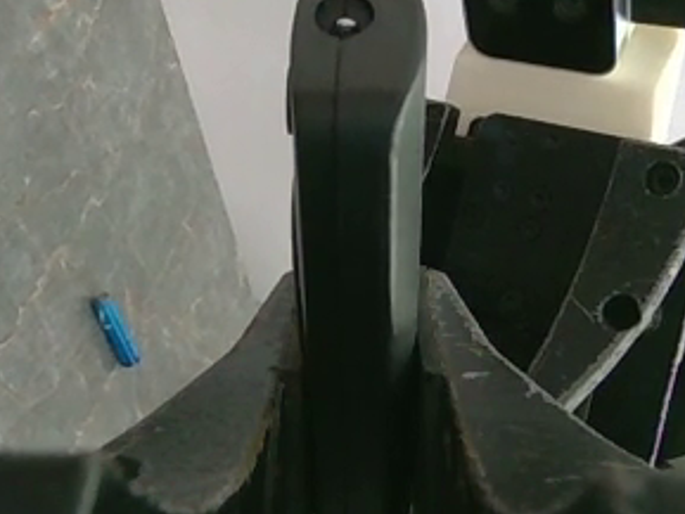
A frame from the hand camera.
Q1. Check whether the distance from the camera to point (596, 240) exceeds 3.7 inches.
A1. yes

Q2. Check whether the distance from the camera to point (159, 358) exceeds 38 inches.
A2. no

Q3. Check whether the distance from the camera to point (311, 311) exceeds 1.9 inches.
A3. yes

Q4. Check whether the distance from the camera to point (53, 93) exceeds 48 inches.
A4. no

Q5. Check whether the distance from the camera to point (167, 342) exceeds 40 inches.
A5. no

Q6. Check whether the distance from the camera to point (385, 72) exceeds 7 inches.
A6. no

